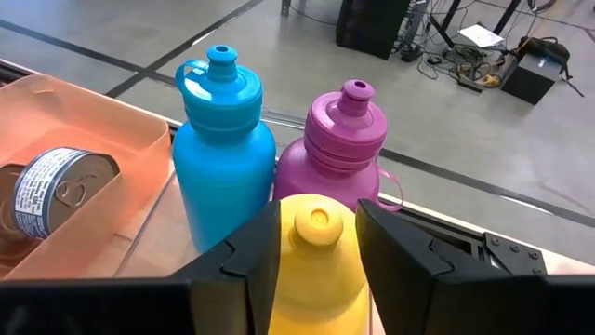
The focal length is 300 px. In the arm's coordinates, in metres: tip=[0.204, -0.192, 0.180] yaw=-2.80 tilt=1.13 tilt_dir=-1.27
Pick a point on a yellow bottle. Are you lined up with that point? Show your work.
Yellow bottle: pixel (316, 256)
Spot straight below the gripper: (325, 216)
Error right in the picture ≈ -0.004 m
Error up in the picture ≈ -0.014 m
Picture right, in the arm's axes = (cos(yaw), sin(yaw)) = (cos(-2.80), sin(-2.80)) = (-0.942, -0.335)
Picture up, in the arm's axes = (-sin(yaw), cos(yaw)) = (0.335, -0.942)
Move = error right × picture right + error up × picture up = -0.004 × (-0.942, -0.335) + (-0.014) × (0.335, -0.942) = (-0.001, 0.015) m
Target = tip + move = (0.204, -0.192) + (-0.001, 0.015) = (0.203, -0.177) m
Distance to move = √((-0.001)² + 0.015²) = 0.015 m
Lined up (within 0.02 m)? 0.015 < 0.02, so yes
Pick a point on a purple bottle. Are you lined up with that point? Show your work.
Purple bottle: pixel (339, 148)
Spot straight below the gripper: (325, 216)
Error right in the picture ≈ 0.015 m
Error up in the picture ≈ 0.060 m
Picture right, in the arm's axes = (cos(yaw), sin(yaw)) = (cos(-2.80), sin(-2.80)) = (-0.942, -0.335)
Picture up, in the arm's axes = (-sin(yaw), cos(yaw)) = (0.335, -0.942)
Move = error right × picture right + error up × picture up = 0.015 × (-0.942, -0.335) + 0.060 × (0.335, -0.942) = (0.006, -0.062) m
Target = tip + move = (0.204, -0.192) + (0.006, -0.062) = (0.210, -0.254) m
Distance to move = √(0.006² + (-0.062)²) = 0.062 m
Lined up (within 0.02 m)? 0.062 ≥ 0.02, so no
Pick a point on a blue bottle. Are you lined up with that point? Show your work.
Blue bottle: pixel (223, 159)
Spot straight below the gripper: (325, 216)
Error right in the picture ≈ -0.053 m
Error up in the picture ≈ 0.073 m
Picture right, in the arm's axes = (cos(yaw), sin(yaw)) = (cos(-2.80), sin(-2.80)) = (-0.942, -0.335)
Picture up, in the arm's axes = (-sin(yaw), cos(yaw)) = (0.335, -0.942)
Move = error right × picture right + error up × picture up = -0.053 × (-0.942, -0.335) + 0.073 × (0.335, -0.942) = (0.074, -0.051) m
Target = tip + move = (0.204, -0.192) + (0.074, -0.051) = (0.278, -0.243) m
Distance to move = √(0.074² + (-0.051)²) = 0.090 m
Lined up (within 0.02 m)? 0.090 ≥ 0.02, so no
